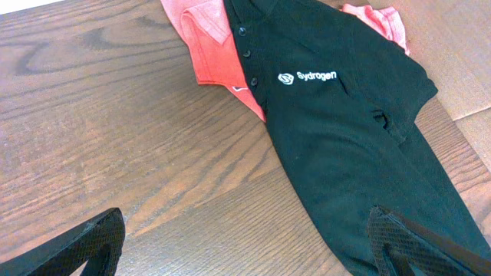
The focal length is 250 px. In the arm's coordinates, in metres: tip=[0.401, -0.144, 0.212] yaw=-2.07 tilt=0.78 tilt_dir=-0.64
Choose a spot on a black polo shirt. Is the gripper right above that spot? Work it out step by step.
Black polo shirt: pixel (341, 90)
Spot straight below the gripper: (217, 226)
Gap right in the picture: about 0.168 m
Gap up in the picture: about 0.185 m
Picture right, in the arm's axes = (cos(yaw), sin(yaw)) = (cos(-2.07), sin(-2.07)) = (-0.479, -0.878)
Picture up, in the arm's axes = (-sin(yaw), cos(yaw)) = (0.878, -0.479)
Move = gap right * picture right + gap up * picture up = 0.168 * (-0.479, -0.878) + 0.185 * (0.878, -0.479) = (0.082, -0.236) m
Target = tip + move = (0.401, -0.144) + (0.082, -0.236) = (0.483, -0.380) m
Distance to move = sqrt(0.082^2 + (-0.236)^2) = 0.250 m
Lined up (within 0.02 m)? 0.250 >= 0.02, so no
